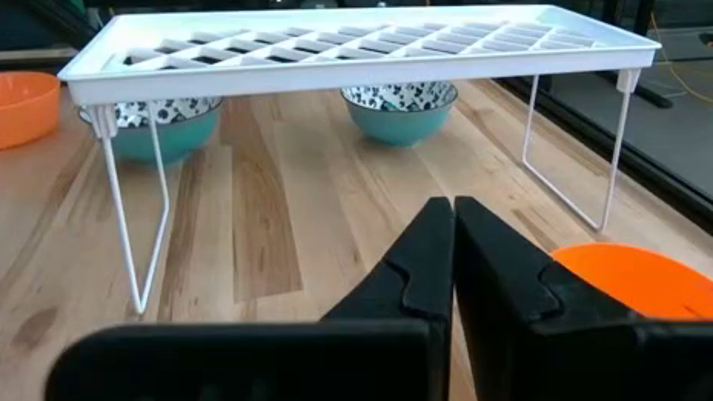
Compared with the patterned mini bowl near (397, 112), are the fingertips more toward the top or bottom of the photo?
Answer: bottom
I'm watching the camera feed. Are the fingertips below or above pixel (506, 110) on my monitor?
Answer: below
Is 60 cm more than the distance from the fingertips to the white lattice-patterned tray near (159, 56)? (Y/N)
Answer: Y
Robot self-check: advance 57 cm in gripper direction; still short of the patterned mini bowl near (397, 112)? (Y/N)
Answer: N
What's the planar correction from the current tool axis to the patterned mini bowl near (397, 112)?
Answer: 2.3 cm left / 9.3 cm down
